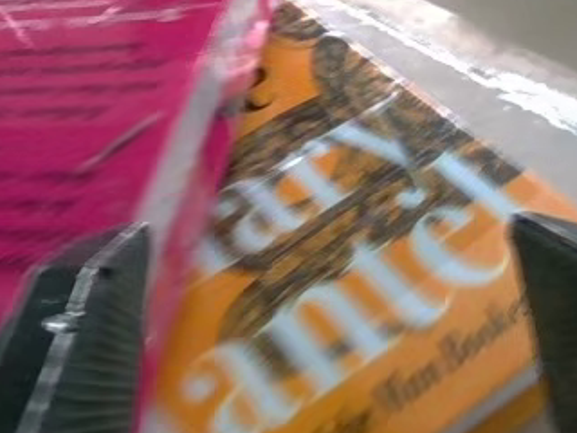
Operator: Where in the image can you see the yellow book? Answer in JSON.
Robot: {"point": [363, 255]}
